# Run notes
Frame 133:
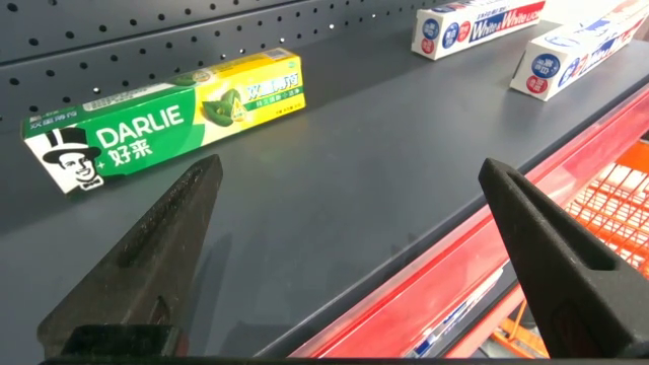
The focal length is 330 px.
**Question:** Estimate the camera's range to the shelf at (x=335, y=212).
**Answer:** About 7.9 inches

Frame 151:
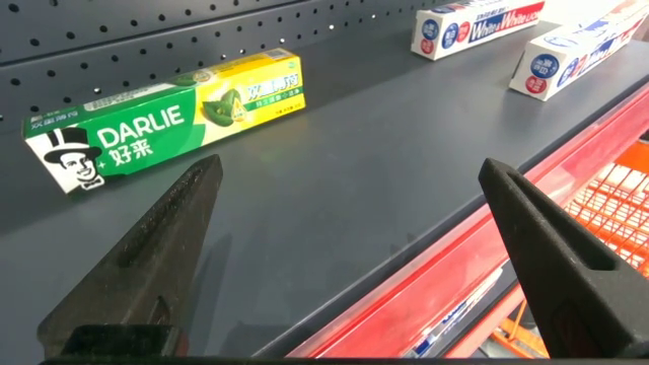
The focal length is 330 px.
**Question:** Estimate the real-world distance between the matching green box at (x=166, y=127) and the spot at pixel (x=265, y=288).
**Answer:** About 5.3 inches

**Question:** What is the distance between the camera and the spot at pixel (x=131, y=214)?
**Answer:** About 7.8 inches

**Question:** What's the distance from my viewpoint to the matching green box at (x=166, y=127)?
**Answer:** About 8.9 inches

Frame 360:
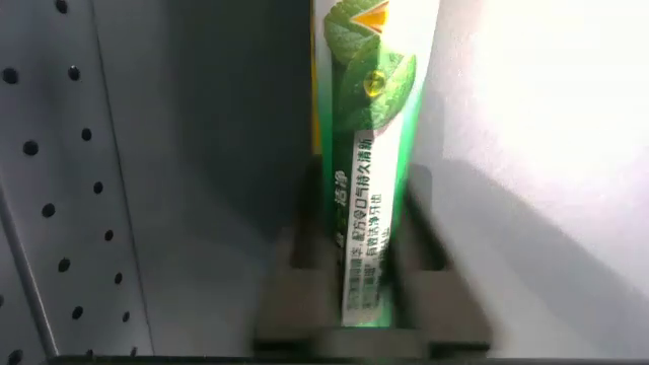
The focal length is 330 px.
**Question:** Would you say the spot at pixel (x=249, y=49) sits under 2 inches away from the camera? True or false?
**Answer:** False

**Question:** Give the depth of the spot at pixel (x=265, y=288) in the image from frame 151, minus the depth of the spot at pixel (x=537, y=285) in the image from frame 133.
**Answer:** 2.8 inches

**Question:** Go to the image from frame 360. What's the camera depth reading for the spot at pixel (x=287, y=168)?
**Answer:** About 6.1 inches

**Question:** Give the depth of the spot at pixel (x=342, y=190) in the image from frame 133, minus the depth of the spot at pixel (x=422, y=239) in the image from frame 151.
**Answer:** 1.1 inches

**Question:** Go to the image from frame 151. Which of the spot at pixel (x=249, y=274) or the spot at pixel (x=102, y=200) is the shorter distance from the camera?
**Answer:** The spot at pixel (x=249, y=274)

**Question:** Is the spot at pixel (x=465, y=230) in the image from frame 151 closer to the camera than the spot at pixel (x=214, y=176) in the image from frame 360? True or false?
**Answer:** False

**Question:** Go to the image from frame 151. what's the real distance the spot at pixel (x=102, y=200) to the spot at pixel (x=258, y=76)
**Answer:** About 5.2 inches

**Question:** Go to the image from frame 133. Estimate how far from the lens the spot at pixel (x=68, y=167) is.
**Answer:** About 7.9 inches

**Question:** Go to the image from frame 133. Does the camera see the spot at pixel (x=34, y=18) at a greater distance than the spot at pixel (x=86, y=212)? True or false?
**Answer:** True

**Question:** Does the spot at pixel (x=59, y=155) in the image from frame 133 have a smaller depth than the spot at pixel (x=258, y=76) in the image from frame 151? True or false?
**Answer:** True

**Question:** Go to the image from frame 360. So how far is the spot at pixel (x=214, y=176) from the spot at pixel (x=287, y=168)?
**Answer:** About 1.4 inches

